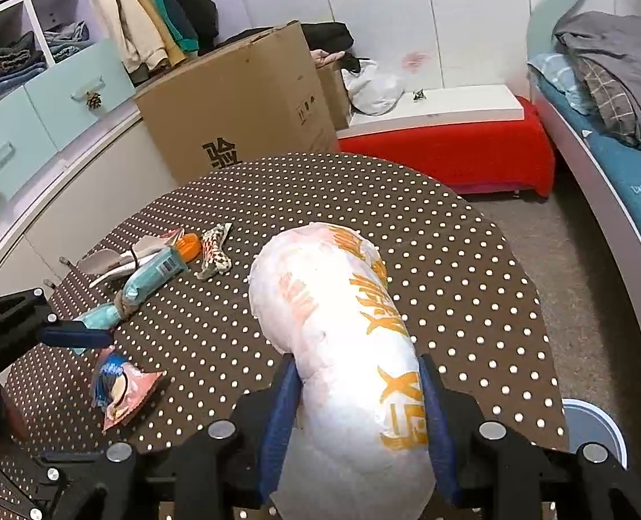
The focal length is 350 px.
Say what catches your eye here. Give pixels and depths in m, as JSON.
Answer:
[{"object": "cardboard box", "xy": [240, 107], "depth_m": 0.838}, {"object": "dotted brown tabletop", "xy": [475, 279], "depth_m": 0.202}, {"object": "white bag", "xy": [350, 376], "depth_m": 0.096}]

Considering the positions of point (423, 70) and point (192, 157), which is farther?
point (423, 70)

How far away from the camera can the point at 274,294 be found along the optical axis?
0.123 metres

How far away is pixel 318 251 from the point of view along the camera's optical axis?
126 millimetres

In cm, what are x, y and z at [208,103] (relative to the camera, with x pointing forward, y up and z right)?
(84.2, 41.4, -30.5)

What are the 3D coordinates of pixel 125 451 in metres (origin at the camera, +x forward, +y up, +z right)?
(0.065, -0.044, -0.048)

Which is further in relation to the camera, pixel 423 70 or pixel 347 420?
pixel 423 70

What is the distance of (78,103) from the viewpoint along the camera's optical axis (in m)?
0.781

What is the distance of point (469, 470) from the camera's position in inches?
2.39

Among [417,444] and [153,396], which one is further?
[153,396]

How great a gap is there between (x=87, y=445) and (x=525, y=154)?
135.9cm

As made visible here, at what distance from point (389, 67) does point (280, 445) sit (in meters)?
1.529

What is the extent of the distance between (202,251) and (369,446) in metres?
0.277

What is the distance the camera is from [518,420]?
135mm

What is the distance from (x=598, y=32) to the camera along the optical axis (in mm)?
725

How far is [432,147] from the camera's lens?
1157 mm

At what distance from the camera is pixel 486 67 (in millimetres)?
1188

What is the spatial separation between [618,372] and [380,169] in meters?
0.886
